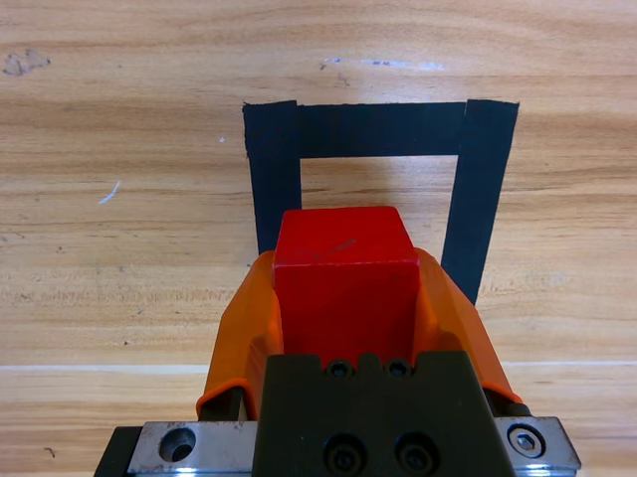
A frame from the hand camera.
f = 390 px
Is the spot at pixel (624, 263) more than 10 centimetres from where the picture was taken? yes
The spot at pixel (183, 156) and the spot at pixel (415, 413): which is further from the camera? the spot at pixel (183, 156)
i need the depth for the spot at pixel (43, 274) approximately 17.9 centimetres
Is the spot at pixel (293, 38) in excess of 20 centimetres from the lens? no
